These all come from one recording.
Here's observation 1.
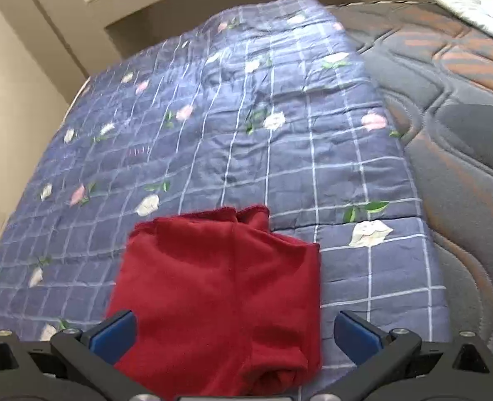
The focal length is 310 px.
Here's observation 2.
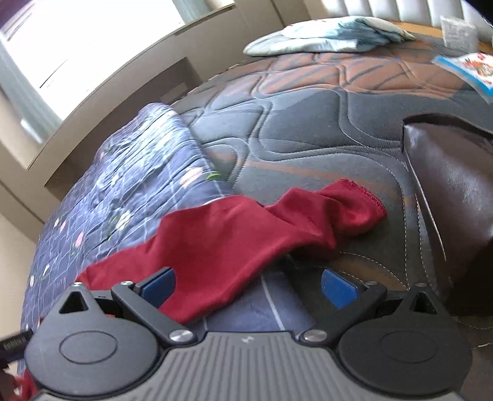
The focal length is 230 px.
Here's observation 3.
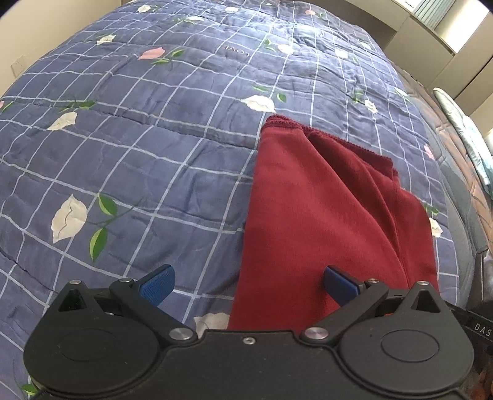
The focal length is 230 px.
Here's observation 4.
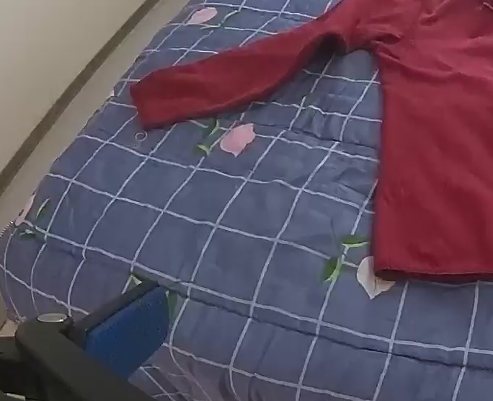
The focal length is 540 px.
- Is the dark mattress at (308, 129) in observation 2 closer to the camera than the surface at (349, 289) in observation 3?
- no
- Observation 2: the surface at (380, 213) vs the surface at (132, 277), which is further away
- the surface at (132, 277)
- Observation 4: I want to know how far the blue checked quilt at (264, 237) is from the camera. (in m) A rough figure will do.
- roughly 0.56 m
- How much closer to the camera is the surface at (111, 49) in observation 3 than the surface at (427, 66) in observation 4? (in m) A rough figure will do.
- 0.35 m
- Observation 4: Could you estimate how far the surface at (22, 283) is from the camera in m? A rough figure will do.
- roughly 0.61 m
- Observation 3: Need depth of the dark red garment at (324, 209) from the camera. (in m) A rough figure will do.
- roughly 0.20 m
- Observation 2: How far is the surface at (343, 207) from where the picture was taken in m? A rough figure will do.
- roughly 0.21 m
